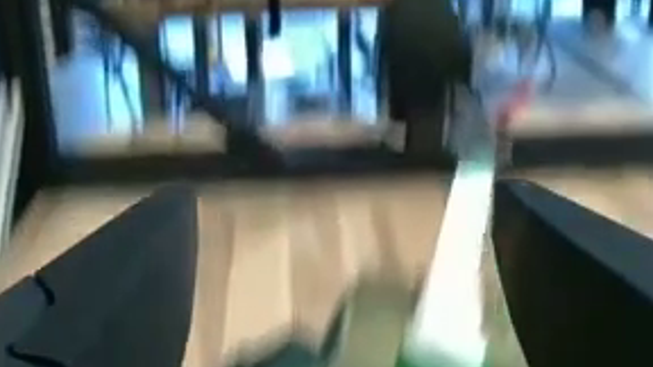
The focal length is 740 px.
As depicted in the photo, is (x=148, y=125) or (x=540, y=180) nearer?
(x=540, y=180)

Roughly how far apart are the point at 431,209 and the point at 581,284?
565mm

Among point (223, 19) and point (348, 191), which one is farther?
point (223, 19)

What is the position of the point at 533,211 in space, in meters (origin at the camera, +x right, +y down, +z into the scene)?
(0.027, 0.003, 0.098)

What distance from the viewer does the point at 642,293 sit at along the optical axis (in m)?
0.076

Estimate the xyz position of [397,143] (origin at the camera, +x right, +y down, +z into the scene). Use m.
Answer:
(0.067, -0.039, 0.705)

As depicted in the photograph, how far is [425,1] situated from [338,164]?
0.565 ft

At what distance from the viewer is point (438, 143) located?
695 mm

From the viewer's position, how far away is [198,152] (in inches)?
28.22

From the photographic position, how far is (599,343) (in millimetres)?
84

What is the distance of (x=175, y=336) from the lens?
0.094 m

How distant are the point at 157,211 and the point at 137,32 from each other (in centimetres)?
58.2

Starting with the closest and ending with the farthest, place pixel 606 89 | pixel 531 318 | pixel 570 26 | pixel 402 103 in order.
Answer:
pixel 531 318 < pixel 402 103 < pixel 606 89 < pixel 570 26

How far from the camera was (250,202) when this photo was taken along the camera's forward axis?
66.8 centimetres

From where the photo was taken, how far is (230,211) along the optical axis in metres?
0.650

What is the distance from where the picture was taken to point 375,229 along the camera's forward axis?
0.617m

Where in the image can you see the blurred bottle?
(443, 336)

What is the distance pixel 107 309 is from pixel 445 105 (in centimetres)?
62.9
